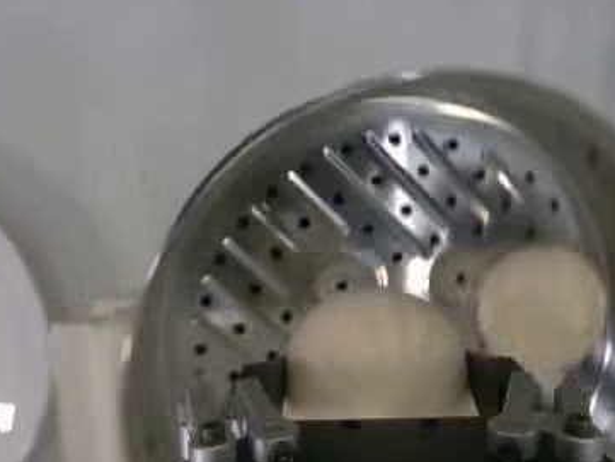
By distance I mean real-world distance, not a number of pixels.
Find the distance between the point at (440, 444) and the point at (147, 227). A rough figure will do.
Roughly 35cm
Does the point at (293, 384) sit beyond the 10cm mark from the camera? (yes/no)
Yes
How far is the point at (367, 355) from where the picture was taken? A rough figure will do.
Roughly 22cm
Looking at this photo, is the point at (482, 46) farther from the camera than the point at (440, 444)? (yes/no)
Yes
